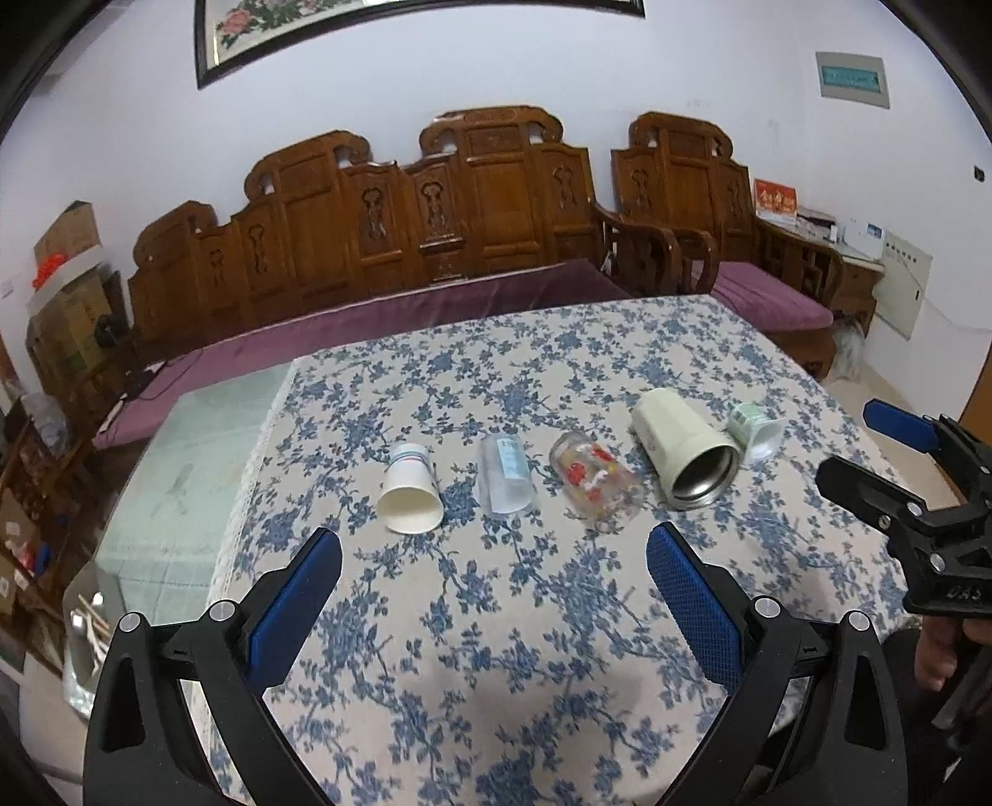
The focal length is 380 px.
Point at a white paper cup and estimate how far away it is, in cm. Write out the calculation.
Position in the image: (410, 490)
Edges: (379, 497), (436, 482)
Apparent size = √((436 - 379)² + (497 - 482)²) = 59 px
True size ≈ 6.0 cm
Depth = focal length × true size / apparent size = 380 × 6.0 / 59 = 38.6 cm
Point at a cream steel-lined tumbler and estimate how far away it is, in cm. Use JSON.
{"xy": [686, 450], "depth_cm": 34.3}
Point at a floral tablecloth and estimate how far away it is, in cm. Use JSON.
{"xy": [496, 620], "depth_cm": 31.5}
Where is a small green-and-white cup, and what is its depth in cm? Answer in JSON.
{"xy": [754, 428], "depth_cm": 38.7}
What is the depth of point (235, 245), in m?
1.14
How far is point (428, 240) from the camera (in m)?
1.26
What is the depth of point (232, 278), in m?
1.20
